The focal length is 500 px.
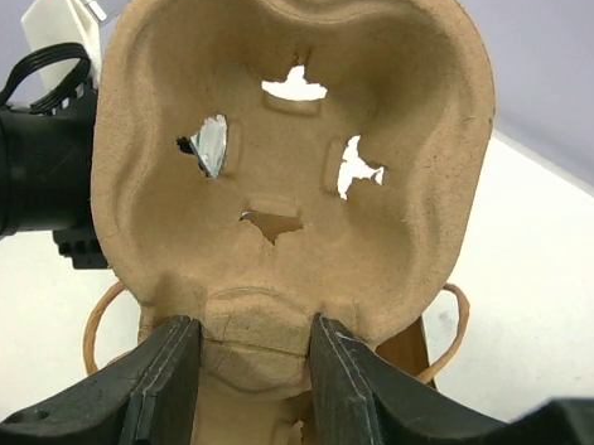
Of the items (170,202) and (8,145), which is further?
(8,145)

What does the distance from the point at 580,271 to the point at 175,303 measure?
576 millimetres

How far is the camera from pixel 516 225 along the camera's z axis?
0.631 metres

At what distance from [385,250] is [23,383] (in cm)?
54.0

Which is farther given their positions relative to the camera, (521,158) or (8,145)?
(521,158)

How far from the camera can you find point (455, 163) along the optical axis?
0.140m

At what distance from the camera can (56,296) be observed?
0.594 m

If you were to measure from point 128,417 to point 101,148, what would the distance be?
0.088 meters

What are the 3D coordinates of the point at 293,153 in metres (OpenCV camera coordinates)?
(-0.002, -0.024, 0.177)

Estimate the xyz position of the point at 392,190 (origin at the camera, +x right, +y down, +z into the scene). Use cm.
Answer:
(2.9, -0.9, 15.4)

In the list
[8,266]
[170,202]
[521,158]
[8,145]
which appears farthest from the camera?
[521,158]

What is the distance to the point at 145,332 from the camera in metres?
0.145

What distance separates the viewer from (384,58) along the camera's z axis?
0.489 ft

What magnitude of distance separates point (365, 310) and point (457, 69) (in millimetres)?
70

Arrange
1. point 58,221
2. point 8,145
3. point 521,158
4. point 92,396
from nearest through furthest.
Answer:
1. point 92,396
2. point 8,145
3. point 58,221
4. point 521,158

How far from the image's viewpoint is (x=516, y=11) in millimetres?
601

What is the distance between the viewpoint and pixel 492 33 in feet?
2.107

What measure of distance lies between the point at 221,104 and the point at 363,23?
0.055m

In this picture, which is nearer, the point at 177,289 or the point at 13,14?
the point at 177,289

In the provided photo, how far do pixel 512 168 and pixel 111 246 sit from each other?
639 mm

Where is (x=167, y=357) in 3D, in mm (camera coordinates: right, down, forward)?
(-27, 28, 102)

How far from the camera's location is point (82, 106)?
235 millimetres

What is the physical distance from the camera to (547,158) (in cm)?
69.2
